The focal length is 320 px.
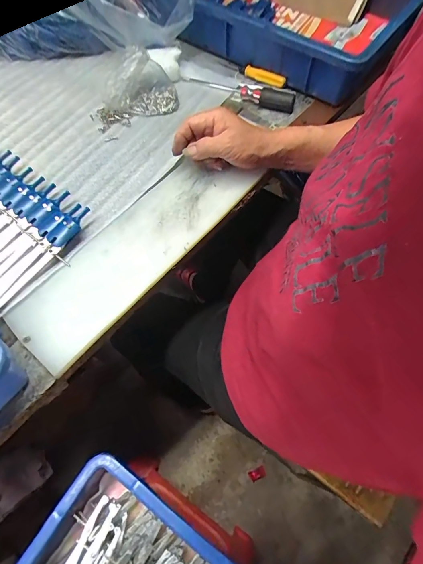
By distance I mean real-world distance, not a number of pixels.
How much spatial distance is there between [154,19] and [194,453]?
3.125 feet

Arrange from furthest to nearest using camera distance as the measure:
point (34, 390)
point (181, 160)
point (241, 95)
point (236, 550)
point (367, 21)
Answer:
point (236, 550)
point (367, 21)
point (241, 95)
point (181, 160)
point (34, 390)

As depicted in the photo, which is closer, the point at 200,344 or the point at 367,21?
the point at 200,344

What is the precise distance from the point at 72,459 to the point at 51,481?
0.06 m

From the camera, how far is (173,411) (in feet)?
2.95

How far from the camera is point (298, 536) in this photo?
788 mm

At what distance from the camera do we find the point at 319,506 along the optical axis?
821mm

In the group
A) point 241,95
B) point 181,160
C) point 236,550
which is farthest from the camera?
point 236,550

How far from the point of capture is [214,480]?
83.5cm

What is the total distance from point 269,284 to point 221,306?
15.6 cm

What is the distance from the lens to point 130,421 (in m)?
0.86

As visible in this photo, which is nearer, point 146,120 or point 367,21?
point 146,120

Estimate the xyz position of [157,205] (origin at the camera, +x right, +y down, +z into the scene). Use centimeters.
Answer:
(-6.6, -9.3, 38.9)

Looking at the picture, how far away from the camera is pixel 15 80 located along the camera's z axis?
0.47 m

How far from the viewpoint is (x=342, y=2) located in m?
0.55

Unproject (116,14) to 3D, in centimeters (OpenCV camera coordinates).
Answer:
(-14.5, -40.9, 48.7)

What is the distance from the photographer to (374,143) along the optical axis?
0.22 metres

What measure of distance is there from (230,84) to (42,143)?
0.29 metres

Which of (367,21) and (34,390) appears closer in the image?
(34,390)

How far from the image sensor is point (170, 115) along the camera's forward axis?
46.1 cm

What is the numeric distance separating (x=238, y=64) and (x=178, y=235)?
0.33 m

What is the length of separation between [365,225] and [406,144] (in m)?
0.05

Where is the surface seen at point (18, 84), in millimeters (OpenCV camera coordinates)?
(-279, -286, 460)
